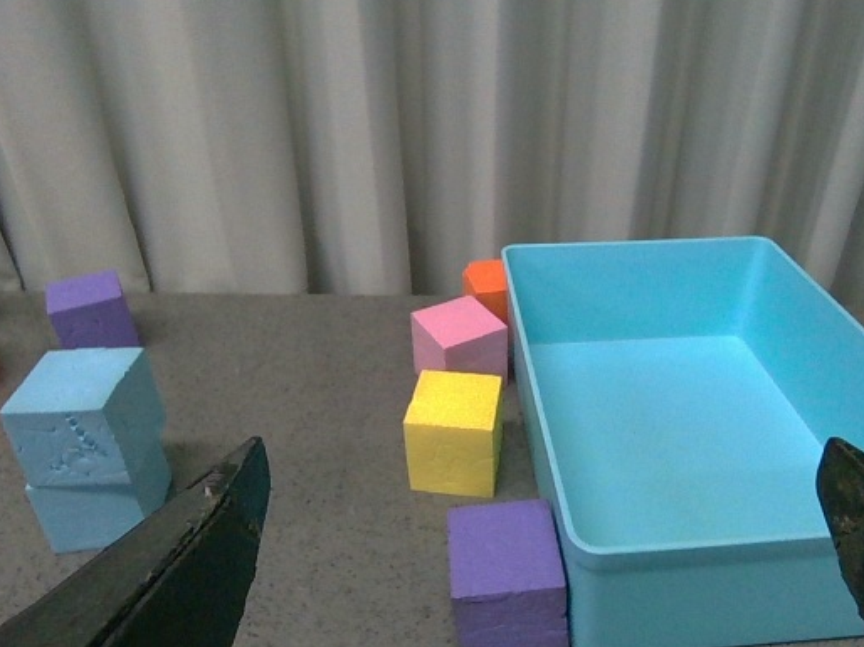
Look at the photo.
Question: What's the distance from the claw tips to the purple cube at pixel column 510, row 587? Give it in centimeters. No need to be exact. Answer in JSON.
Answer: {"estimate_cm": 26}

